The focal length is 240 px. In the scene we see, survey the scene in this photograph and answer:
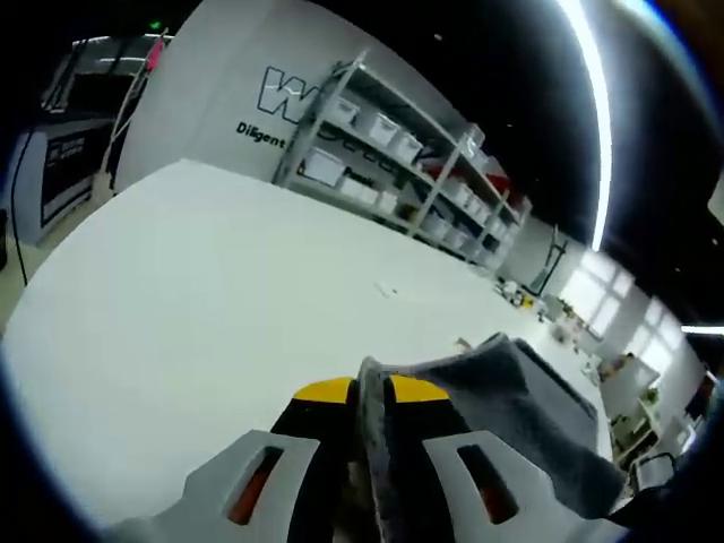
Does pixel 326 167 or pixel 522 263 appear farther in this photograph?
pixel 522 263

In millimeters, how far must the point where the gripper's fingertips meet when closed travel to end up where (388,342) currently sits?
144

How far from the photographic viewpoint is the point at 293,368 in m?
0.166

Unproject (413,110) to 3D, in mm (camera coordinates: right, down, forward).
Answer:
(458, -1556, 1939)

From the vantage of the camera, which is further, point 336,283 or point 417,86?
point 417,86

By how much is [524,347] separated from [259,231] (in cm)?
59.9

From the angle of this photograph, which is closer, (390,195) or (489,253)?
(390,195)

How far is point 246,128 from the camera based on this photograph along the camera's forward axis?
179.7 centimetres

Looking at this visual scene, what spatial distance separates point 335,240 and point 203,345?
15.82 inches

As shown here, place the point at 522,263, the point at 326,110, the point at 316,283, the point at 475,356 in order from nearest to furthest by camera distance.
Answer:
the point at 475,356, the point at 316,283, the point at 326,110, the point at 522,263

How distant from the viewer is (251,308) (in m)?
0.199

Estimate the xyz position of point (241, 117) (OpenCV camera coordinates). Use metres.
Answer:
(-1.185, -1.448, 1.710)

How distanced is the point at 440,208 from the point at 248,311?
385.0 cm

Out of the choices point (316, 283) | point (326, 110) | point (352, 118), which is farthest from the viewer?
point (352, 118)

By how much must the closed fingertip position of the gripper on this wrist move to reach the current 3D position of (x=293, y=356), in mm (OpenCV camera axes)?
(-55, 19, 52)

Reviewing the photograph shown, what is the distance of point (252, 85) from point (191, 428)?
2.549 m

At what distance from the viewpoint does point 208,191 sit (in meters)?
0.397

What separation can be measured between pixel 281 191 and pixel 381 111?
7.427ft

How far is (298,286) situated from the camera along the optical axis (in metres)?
0.275

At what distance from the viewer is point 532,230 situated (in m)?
4.886

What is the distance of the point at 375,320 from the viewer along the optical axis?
0.292m

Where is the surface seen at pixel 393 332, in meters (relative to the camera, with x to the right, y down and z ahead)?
(0.033, 0.076, 0.287)

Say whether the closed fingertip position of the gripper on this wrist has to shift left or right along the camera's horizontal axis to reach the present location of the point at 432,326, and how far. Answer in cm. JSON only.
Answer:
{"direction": "right", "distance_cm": 10.6}

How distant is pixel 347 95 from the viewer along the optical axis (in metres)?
2.039

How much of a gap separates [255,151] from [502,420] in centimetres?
255.0

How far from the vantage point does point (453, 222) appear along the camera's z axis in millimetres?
3999

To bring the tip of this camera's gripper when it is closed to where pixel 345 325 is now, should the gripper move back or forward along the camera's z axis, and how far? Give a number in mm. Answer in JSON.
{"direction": "forward", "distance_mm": 128}
